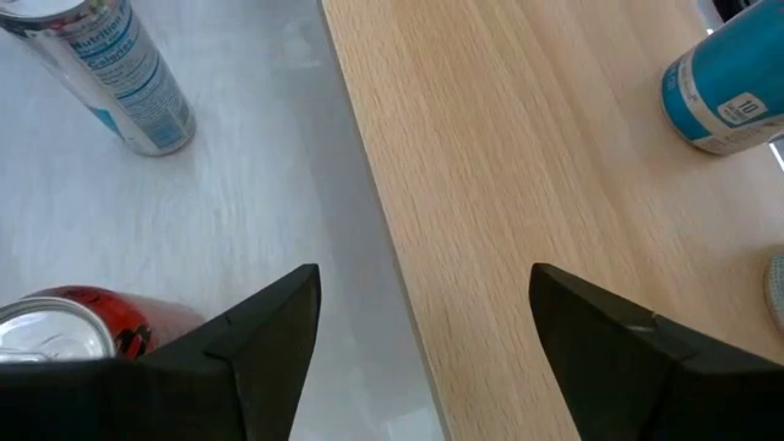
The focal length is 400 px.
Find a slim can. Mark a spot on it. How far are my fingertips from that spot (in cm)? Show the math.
Where the fingertips would meet: at (428, 288), depth ≈ 10.9 cm
Slim can: at (116, 67), depth ≈ 19.9 cm
Forward = object depth - fingertip depth = 19.9 - 10.9 = 9.0 cm
Right of the fingertips ≈ -14.8 cm
Down from the fingertips ≈ -9.5 cm
Distance = √(forward² + right² + down²) = √(9.0² + (-14.8)² + (-9.5)²) = 19.8 cm
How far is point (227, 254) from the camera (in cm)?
28.1
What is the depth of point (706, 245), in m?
0.178
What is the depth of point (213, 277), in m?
0.275
